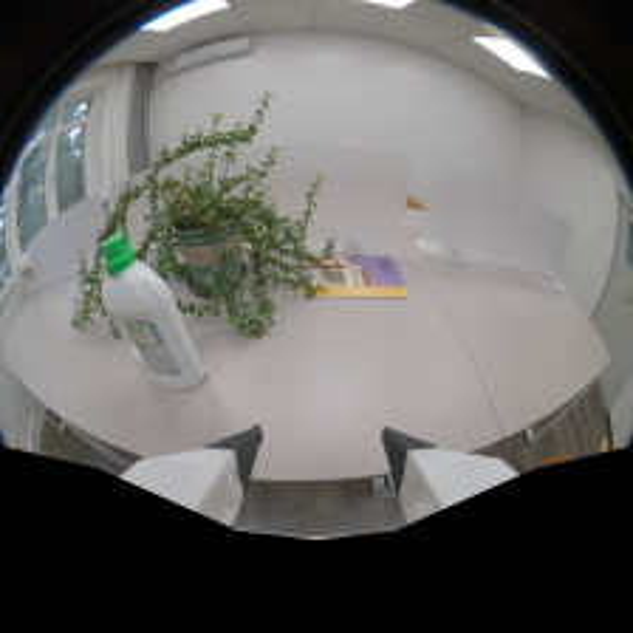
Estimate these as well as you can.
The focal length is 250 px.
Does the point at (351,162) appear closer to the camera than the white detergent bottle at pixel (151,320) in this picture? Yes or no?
no

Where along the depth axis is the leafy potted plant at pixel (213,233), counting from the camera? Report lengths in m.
0.413 metres

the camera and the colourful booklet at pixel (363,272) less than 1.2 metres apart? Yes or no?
yes

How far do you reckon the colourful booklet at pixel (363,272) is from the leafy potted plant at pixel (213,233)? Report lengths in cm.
37.1 centimetres

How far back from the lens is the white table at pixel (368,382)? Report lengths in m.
0.377 metres

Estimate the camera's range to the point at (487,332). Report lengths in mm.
471 millimetres

